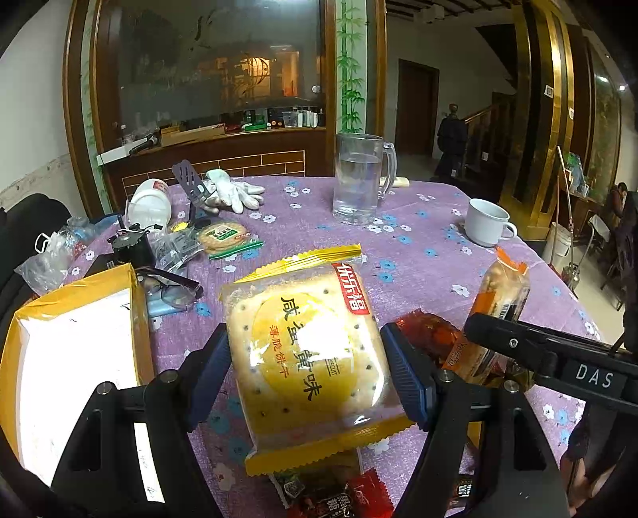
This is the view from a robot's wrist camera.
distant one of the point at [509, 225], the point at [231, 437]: The point at [509, 225]
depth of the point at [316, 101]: 1072 mm
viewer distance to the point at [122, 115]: 939 mm
